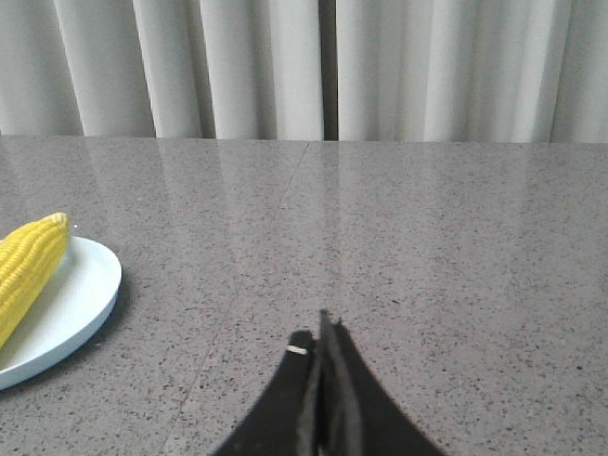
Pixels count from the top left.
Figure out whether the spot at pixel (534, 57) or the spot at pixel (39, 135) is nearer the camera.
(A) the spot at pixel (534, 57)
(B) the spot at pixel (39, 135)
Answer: A
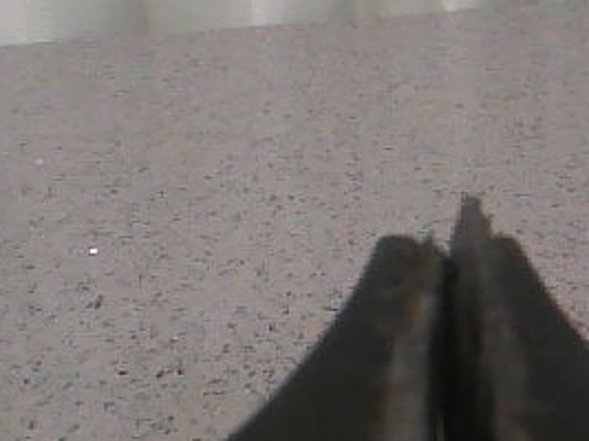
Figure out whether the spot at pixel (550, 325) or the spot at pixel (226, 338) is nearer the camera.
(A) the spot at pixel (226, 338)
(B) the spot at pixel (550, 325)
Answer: B
